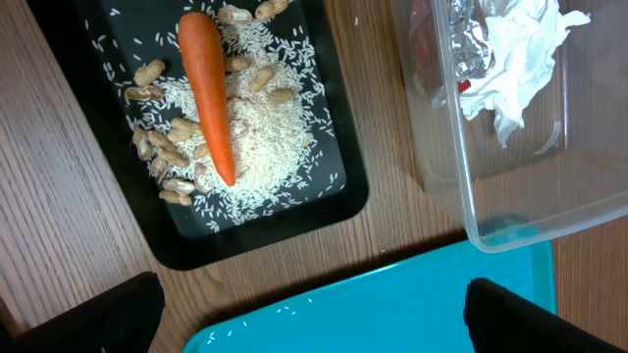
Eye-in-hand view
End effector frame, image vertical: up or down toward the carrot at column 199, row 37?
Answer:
Up.
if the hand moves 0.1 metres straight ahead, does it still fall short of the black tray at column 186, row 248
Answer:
Yes.
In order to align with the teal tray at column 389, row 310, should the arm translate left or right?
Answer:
Right.
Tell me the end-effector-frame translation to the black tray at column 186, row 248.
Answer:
0.12 metres to the left, 0.11 metres down, 0.16 metres forward.
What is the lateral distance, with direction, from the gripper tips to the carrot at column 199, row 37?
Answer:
0.08 metres to the left.
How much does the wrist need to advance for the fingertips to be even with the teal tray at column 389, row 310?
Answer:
About 0.18 metres.
